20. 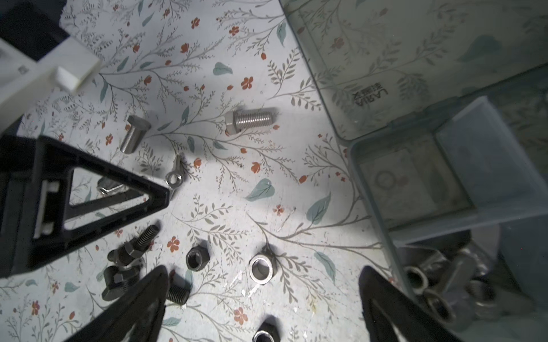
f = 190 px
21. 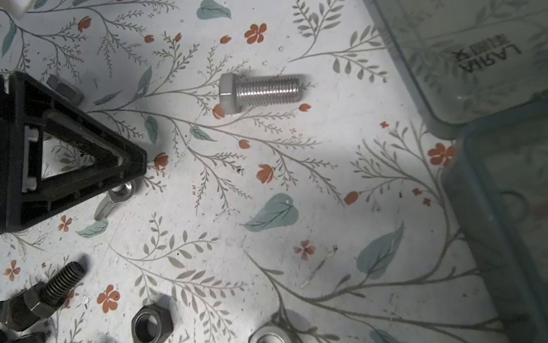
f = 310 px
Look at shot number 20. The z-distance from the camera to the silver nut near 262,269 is 0.18 m.
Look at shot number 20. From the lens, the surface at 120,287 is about 0.22 m away.
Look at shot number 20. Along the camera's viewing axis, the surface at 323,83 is 0.20 m out.
